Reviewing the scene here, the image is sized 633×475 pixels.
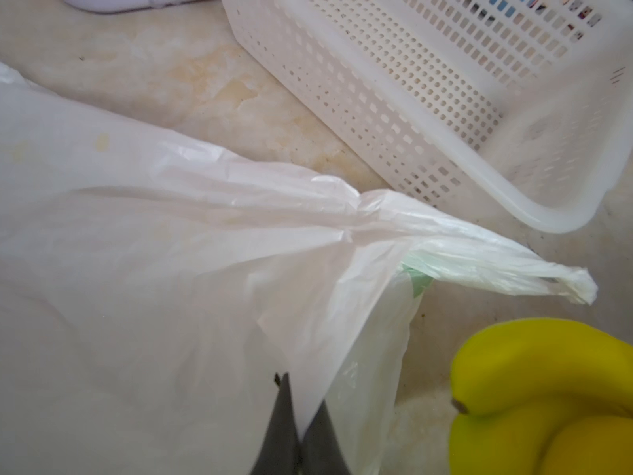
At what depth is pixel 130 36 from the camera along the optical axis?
24.7 cm

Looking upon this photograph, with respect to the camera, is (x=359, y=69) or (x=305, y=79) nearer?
(x=359, y=69)

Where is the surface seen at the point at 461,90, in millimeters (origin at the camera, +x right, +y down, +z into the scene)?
(170, -163, 327)

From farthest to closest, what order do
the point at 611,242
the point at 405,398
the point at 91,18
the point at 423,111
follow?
1. the point at 611,242
2. the point at 91,18
3. the point at 405,398
4. the point at 423,111

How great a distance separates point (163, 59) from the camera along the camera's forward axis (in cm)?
24.9

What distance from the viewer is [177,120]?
235 mm

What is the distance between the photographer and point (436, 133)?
0.158 metres

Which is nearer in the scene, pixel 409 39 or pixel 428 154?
pixel 428 154

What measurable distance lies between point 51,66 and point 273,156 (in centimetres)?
21.2

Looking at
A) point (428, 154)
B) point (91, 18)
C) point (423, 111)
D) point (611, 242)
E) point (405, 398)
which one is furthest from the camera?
point (611, 242)

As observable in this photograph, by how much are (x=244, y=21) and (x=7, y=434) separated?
1.056 ft

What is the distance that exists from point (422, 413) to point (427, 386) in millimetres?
19

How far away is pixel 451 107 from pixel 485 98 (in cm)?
5.0

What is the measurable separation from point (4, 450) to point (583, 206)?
372 mm

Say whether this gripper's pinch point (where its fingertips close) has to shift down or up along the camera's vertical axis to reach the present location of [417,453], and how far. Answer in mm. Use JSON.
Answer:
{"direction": "down", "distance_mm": 101}

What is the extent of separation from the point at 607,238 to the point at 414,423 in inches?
11.92

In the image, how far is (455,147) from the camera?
0.519 ft

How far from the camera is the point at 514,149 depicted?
0.905ft

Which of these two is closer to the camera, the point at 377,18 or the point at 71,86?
the point at 71,86

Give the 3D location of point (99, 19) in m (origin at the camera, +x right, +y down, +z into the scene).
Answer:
(-0.214, -0.201, 0.245)

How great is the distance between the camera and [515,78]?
0.317 metres

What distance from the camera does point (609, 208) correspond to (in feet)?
1.107

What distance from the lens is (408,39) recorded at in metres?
0.332

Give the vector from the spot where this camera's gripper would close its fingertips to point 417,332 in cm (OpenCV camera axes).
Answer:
(9.2, 2.6, 13.8)

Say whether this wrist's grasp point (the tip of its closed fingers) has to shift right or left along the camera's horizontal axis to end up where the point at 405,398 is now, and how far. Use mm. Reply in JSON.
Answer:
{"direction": "right", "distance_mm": 76}

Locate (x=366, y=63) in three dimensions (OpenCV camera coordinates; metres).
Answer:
(0.029, -0.097, 0.161)

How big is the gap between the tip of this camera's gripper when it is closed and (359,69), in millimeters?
162
